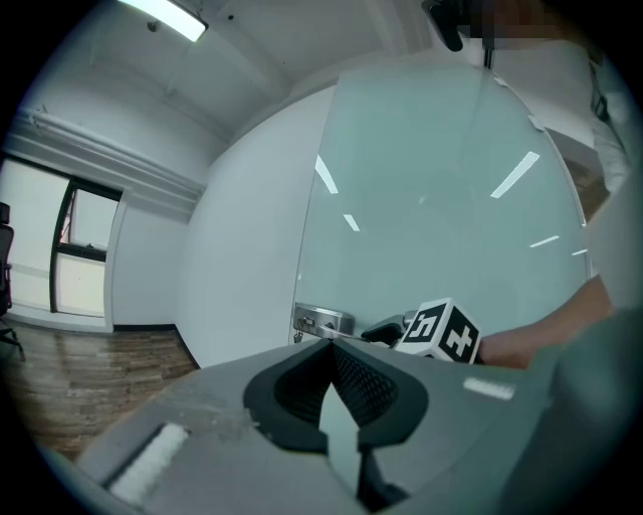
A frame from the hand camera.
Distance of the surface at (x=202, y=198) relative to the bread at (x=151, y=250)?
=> Not visible.
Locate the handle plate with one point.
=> (x=322, y=322)
